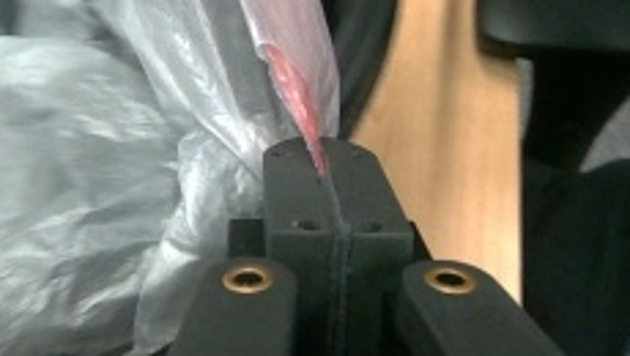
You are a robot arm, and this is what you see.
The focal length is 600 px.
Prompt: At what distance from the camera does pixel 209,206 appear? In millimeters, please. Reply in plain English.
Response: Along the camera's viewing axis, pixel 209,206 is 141 mm out.

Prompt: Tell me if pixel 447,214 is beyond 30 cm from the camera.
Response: Yes

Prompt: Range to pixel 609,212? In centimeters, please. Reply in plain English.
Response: Measured from the camera, pixel 609,212 is 40.8 cm away.

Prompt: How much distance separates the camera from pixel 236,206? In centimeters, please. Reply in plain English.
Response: The distance from the camera to pixel 236,206 is 14.2 cm.

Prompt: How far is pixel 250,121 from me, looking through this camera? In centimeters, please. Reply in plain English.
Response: In this image, the depth of pixel 250,121 is roughly 15.7 cm.

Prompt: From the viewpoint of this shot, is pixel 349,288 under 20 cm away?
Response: Yes

